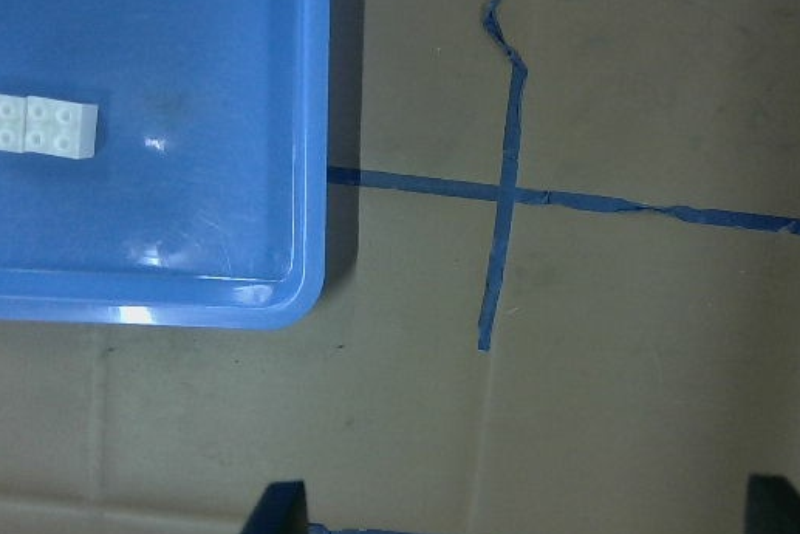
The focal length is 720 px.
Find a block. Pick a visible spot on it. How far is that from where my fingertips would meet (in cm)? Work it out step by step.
Where the fingertips would meet: at (521, 492), depth: about 16.0 cm
Block: at (61, 129), depth: about 41.9 cm
Forward = object depth - fingertip depth = 41.9 - 16.0 = 25.9 cm
Right of the fingertips: about -25.0 cm
Down from the fingertips: about -11.9 cm
Distance = sqrt(forward^2 + right^2 + down^2) = sqrt(25.9^2 + (-25.0)^2 + (-11.9)^2) = 37.9 cm
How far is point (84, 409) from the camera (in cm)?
46.7
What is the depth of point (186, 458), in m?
0.473
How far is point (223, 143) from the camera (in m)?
0.440
